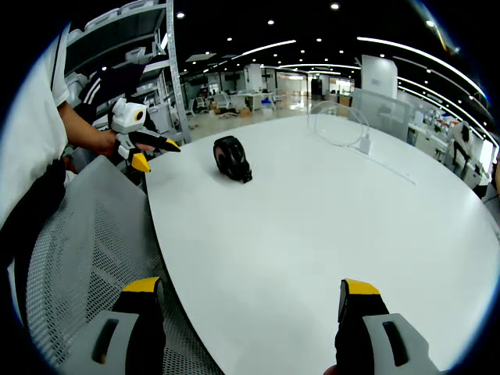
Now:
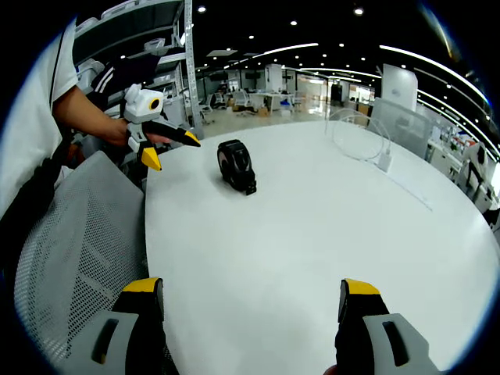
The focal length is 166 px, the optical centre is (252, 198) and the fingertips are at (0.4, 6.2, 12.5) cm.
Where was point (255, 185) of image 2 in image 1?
[250, 173]
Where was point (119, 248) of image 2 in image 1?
[131, 244]
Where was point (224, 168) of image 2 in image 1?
[221, 161]
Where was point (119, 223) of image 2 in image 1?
[126, 221]
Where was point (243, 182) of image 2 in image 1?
[239, 172]
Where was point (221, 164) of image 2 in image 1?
[218, 158]
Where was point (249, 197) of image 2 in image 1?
[246, 186]
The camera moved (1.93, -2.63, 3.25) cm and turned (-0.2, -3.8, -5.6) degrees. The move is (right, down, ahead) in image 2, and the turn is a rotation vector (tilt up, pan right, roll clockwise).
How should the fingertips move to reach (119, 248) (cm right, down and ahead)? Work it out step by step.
Match in image 1: (131, 244)
Lens distortion: too large to triangulate
Depth ≈ 19.9 cm
Right of the camera ≈ -21.9 cm
Down from the camera ≈ 8.1 cm
Offset = (right, down, depth) - fingertips = (-21.9, 8.1, 19.9) - (0.4, 6.2, 12.5) = (-22.3, 1.9, 7.4) cm
If I closed now, would that point be between the fingertips? no
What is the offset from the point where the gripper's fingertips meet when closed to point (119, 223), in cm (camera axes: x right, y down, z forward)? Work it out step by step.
Match in image 1: (126, 221)
Lens distortion: too large to triangulate
Depth ≈ 22.4 cm
Right of the camera ≈ -24.0 cm
Down from the camera ≈ 4.3 cm
Offset = (right, down, depth) - fingertips = (-24.0, 4.3, 22.4) - (0.4, 6.2, 12.5) = (-24.4, -1.9, 9.9) cm
If I closed now, would that point be between the fingertips? no
